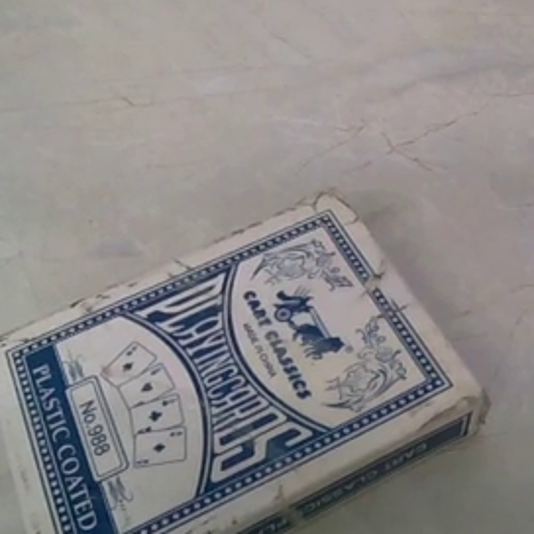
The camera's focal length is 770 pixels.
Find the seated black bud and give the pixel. can't see any seated black bud
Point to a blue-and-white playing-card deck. (x=232, y=409)
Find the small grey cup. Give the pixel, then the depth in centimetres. no small grey cup visible
